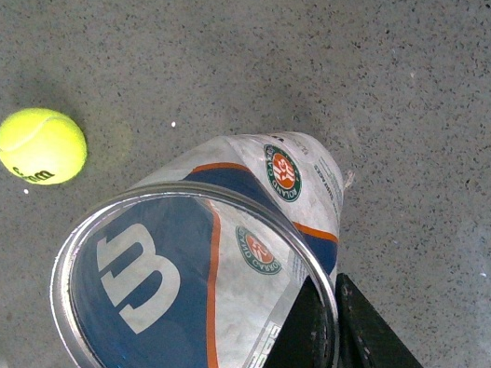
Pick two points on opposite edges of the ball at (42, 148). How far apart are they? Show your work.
Actual size ≈ 6.7 cm
Opposite edges: (42, 108), (42, 184)
Size in pixels = 184 - 108 = 76 px
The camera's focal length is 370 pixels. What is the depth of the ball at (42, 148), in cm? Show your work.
Distance from the camera = focal length × actual size / size in pixels = 370 × 6.7 / 76 = 32.6 cm
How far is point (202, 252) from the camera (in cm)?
14.5
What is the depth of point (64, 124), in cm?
32.4
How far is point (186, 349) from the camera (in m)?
0.13
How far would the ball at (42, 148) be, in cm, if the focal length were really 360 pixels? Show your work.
Distance from the camera = focal length × actual size / size in pixels = 360 × 6.7 / 76 = 31.7 cm
